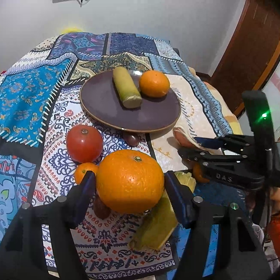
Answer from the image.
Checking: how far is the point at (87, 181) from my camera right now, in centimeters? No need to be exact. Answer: 9 centimeters
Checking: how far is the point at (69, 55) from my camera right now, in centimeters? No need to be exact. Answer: 28 centimeters
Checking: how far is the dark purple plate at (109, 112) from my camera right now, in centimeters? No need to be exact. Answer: 21 centimeters
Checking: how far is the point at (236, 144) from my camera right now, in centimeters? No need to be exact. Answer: 17 centimeters
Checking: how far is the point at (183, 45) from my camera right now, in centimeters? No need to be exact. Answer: 131 centimeters
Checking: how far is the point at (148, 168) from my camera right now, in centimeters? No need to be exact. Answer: 11 centimeters
